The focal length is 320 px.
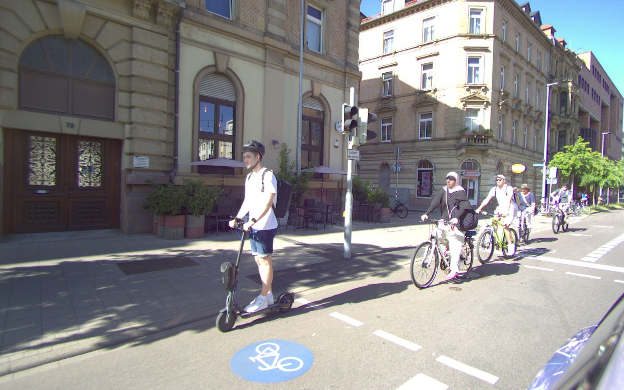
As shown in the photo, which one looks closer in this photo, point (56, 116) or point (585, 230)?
point (56, 116)

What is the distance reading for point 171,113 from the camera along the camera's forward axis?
31.4 ft

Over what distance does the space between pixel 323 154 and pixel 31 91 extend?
30.9 ft

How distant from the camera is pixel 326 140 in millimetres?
13599

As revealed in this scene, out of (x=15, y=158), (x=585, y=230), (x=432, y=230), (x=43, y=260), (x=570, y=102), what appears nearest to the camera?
(x=432, y=230)

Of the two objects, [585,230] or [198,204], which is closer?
[198,204]

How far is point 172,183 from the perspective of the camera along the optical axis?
852 centimetres

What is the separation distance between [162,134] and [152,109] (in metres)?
0.72

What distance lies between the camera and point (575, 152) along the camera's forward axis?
28.0m

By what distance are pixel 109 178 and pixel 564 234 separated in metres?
14.8

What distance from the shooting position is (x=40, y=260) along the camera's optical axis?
228 inches

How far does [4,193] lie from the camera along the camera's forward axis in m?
7.62

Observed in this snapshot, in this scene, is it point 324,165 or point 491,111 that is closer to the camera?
point 324,165

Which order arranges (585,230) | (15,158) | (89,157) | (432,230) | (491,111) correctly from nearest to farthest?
(432,230), (15,158), (89,157), (585,230), (491,111)

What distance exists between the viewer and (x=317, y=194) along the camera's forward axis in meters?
13.3

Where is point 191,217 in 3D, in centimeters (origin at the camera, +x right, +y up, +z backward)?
(-300, -65, -835)

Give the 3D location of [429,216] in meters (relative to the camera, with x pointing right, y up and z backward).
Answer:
(2.02, -0.41, -5.35)

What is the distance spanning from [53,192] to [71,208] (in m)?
0.56

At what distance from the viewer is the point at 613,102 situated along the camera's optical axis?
56.4 metres

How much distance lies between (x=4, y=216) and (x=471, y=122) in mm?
26866

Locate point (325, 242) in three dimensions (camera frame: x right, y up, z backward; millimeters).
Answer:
(460, -1291, -8357)

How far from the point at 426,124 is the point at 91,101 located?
2363 cm

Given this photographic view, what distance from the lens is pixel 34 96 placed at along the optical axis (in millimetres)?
7806
